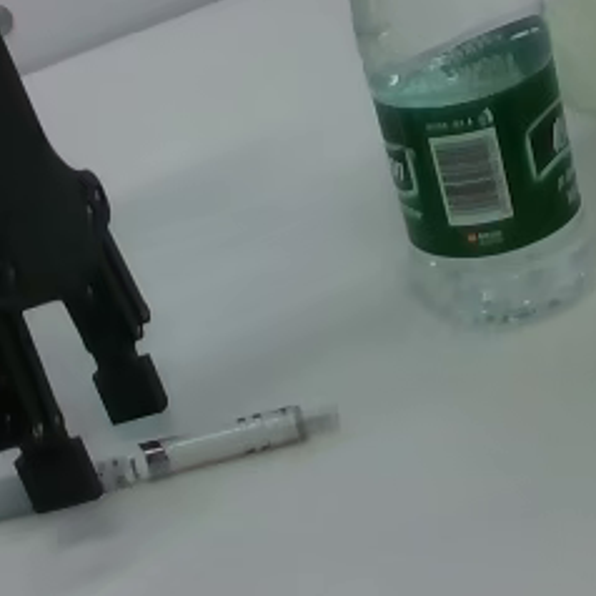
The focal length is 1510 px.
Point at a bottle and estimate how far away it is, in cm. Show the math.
Position in the image: (447, 1)
Opposite edges: (364, 59), (542, 18)
Span in pixels = √((542 - 364)² + (59 - 18)²) = 183 px
Real span ≈ 5.7 cm
Depth = focal length × real span / span in pixels = 1510 × 5.7 / 183 = 47.0 cm
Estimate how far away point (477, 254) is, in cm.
48.9
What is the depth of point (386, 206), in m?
0.612
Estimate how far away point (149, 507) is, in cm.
46.0
